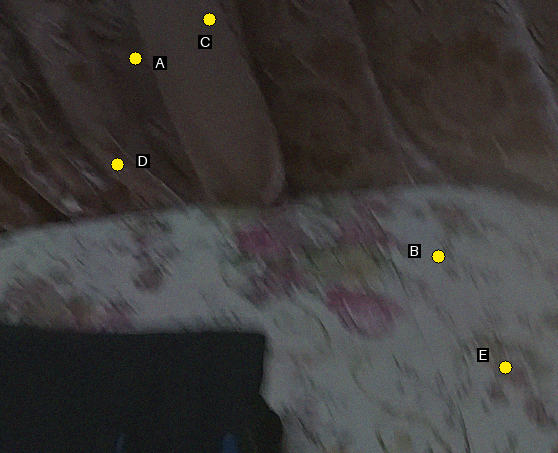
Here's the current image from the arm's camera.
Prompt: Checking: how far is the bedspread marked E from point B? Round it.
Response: 0.15 metres.

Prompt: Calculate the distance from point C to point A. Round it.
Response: 0.15 metres.

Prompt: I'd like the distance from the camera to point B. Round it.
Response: 0.40 metres.

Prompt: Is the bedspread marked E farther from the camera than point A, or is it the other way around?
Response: Point A.

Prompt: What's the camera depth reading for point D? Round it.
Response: 0.51 metres.

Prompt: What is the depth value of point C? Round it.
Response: 0.40 metres.

